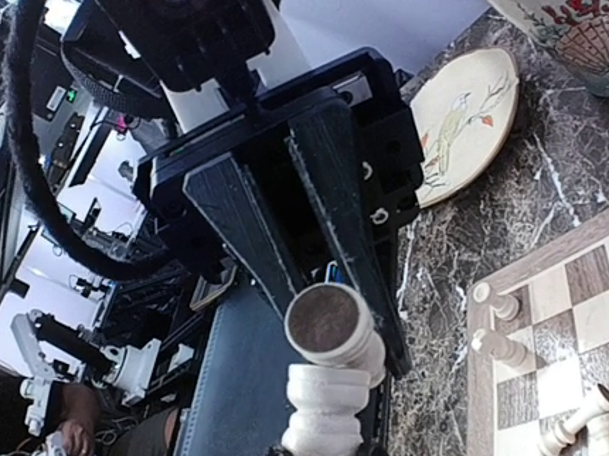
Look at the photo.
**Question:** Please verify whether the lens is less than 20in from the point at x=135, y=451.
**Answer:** No.

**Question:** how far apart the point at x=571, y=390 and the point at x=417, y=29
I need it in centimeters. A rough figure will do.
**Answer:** About 57cm.

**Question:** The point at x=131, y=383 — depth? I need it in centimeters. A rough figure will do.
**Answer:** About 106cm.

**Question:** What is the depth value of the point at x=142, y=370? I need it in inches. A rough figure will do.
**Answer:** About 42in.

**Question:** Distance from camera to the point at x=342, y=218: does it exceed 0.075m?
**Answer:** Yes.

